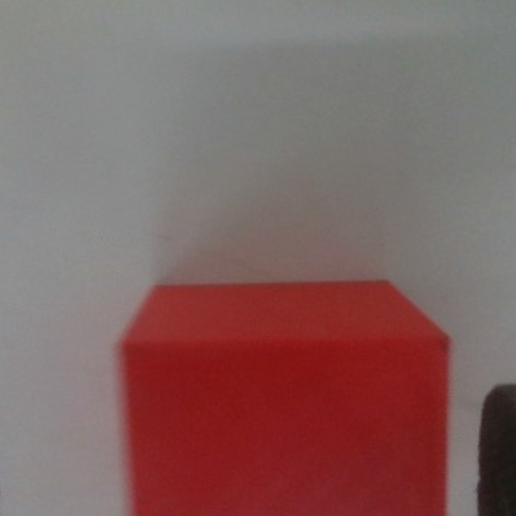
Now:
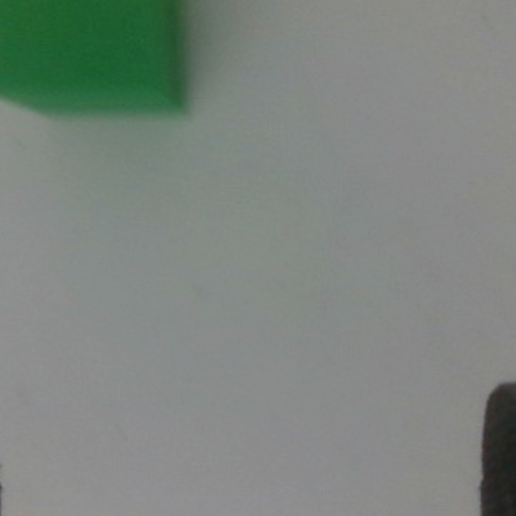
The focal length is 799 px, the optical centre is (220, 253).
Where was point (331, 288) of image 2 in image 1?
out of view
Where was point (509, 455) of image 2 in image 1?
on the gripper
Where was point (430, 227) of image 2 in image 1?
out of view
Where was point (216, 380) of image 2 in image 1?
out of view
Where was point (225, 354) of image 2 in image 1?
out of view
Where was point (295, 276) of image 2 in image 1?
out of view
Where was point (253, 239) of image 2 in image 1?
out of view
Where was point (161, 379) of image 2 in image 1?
out of view
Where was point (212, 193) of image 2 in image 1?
out of view
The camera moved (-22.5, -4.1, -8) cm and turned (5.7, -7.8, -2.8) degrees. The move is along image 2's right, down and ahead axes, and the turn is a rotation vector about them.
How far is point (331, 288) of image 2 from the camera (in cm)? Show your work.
Same point in image 1: out of view, so can't triangulate
Estimated depth ≈ 26.8 cm
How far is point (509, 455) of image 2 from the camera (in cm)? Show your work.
Same point in image 1: it moves with the camera, so can't triangulate
Estimated depth ≈ 10.8 cm
